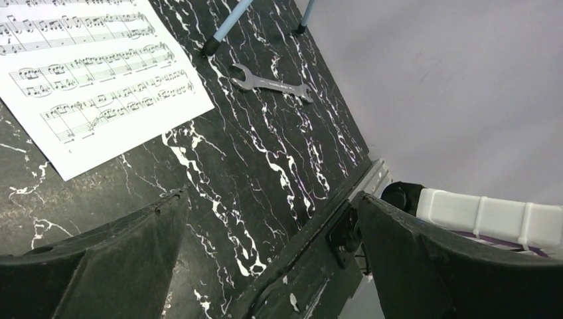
tool tip to the silver wrench near (253,82), distance please
Reply in plain English.

Measured at the fingertips, my distance to the silver wrench near (253,82) is 36.4 centimeters.

